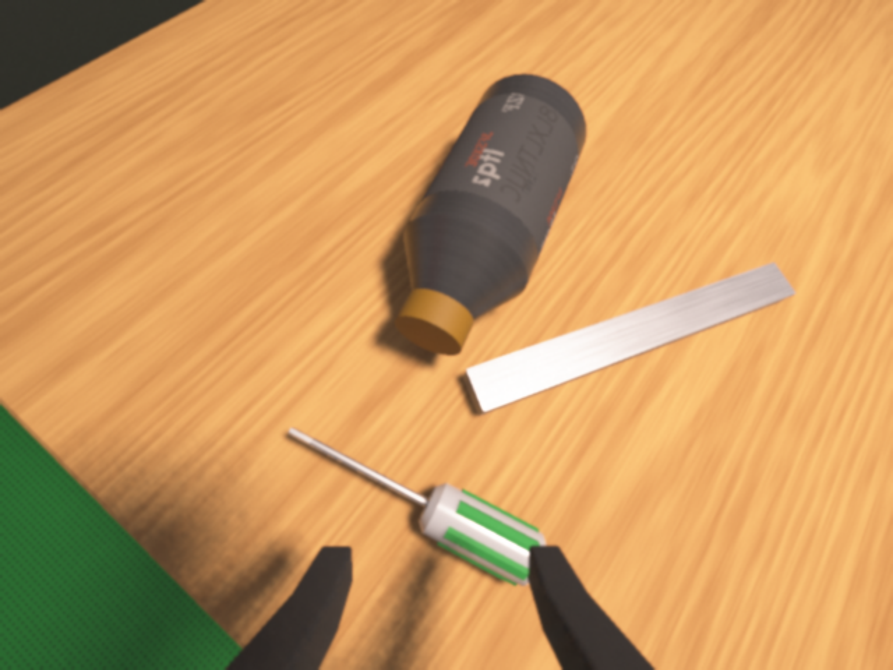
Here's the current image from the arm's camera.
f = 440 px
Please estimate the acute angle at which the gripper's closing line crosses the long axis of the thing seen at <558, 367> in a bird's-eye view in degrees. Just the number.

21

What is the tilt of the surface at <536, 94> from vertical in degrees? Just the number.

87

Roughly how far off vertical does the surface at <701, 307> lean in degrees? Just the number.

90

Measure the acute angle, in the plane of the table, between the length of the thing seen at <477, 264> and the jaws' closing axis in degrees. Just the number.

66

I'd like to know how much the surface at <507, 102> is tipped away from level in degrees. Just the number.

24

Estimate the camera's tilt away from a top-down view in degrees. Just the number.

22

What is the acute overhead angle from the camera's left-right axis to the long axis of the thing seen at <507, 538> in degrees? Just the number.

26

